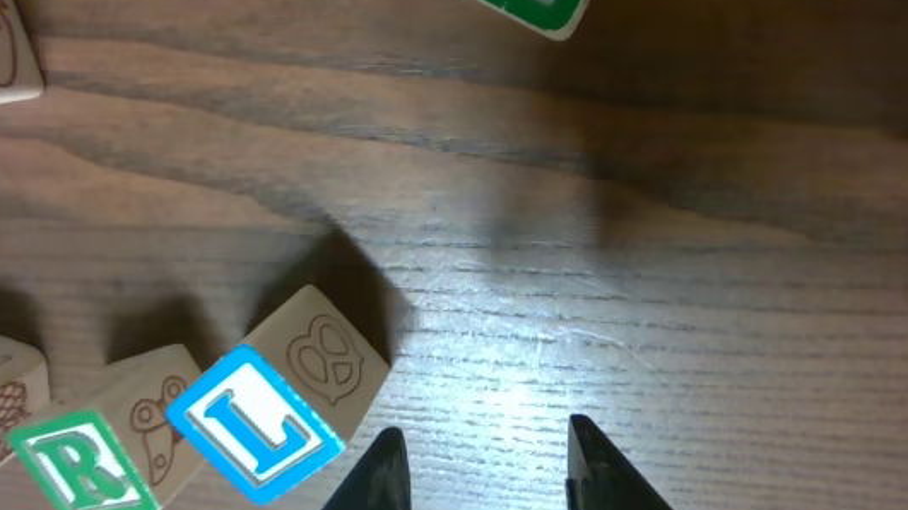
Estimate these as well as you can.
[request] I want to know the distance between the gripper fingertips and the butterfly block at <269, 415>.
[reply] 0.045 metres
